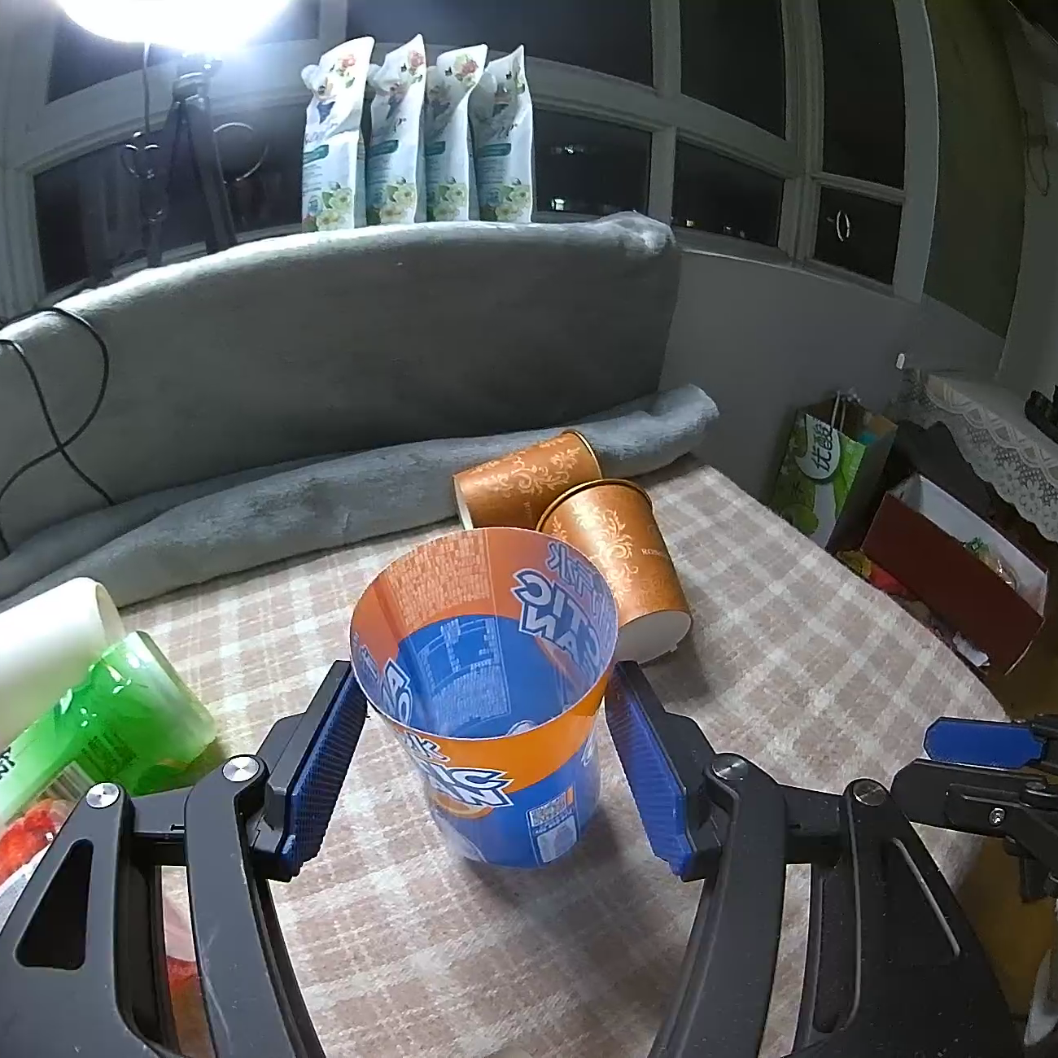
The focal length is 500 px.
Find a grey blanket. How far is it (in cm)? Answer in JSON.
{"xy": [150, 545], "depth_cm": 27.1}
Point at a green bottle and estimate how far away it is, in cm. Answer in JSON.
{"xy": [131, 725], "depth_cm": 15.9}
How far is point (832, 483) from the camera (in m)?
0.56
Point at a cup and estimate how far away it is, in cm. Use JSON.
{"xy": [606, 519], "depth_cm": 25.5}
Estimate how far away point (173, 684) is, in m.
0.17
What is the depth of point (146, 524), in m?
0.28
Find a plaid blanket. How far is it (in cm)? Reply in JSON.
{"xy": [425, 953], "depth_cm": 14.0}
